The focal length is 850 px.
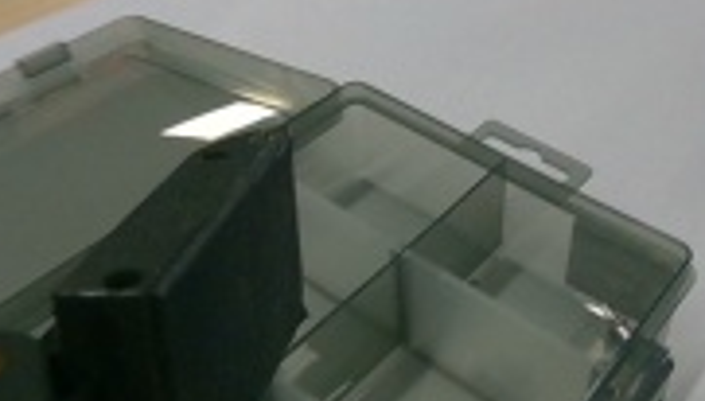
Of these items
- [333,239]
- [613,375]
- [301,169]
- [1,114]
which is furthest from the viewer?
[1,114]

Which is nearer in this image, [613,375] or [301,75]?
[613,375]

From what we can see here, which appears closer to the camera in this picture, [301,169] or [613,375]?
[613,375]

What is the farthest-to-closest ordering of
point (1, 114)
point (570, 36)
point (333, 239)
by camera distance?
point (570, 36), point (1, 114), point (333, 239)

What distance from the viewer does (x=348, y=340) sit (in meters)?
0.234

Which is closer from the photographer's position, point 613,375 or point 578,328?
point 613,375

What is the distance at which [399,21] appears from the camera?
39.4 cm

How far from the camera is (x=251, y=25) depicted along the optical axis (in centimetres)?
39.8

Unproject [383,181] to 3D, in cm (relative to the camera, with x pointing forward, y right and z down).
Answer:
(30.7, 1.2, -0.7)

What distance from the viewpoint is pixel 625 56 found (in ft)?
1.193

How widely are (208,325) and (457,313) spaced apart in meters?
0.157

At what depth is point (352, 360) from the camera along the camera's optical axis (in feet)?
0.793

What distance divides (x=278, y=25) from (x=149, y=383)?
1.111 ft

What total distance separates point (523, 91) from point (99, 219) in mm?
169

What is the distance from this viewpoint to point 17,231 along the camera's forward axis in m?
0.304

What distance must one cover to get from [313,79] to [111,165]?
0.258 feet

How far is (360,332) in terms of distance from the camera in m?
0.237

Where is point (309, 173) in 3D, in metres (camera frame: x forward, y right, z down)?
(0.308, -0.014, -0.010)

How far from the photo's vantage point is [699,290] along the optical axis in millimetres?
266

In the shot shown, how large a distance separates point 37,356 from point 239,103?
27.1 centimetres

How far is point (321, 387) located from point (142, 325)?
0.169 metres

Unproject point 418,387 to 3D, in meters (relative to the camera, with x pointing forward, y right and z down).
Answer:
(0.249, 0.020, 0.053)

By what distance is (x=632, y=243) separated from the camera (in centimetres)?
23.6
